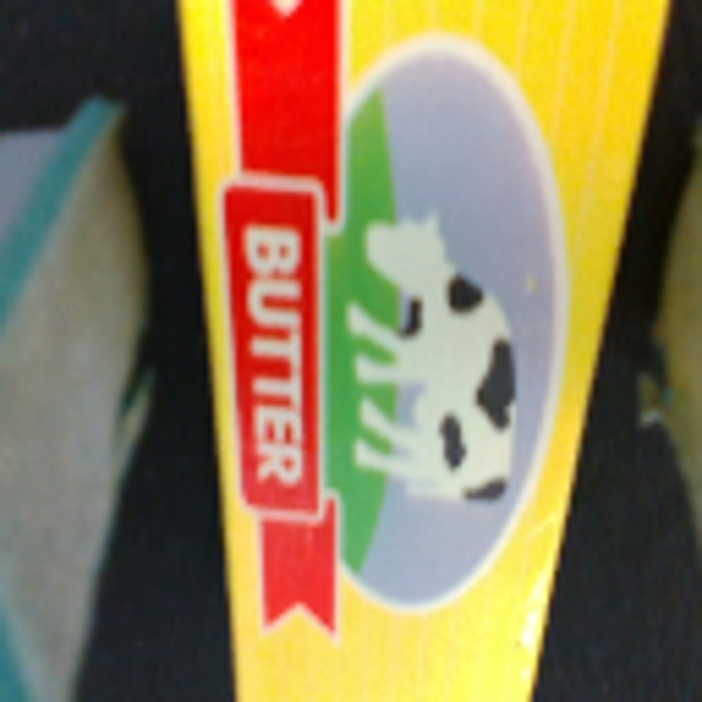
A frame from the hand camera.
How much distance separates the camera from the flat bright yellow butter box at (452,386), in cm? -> Around 7.0 cm.
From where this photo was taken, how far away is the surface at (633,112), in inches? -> Around 2.3 in.
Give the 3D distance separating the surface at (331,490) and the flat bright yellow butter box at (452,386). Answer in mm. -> Around 17 mm.
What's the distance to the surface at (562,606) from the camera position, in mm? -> Around 101 mm.
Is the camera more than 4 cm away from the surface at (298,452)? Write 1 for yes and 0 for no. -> 1
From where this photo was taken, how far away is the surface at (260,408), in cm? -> Around 7.3 cm.
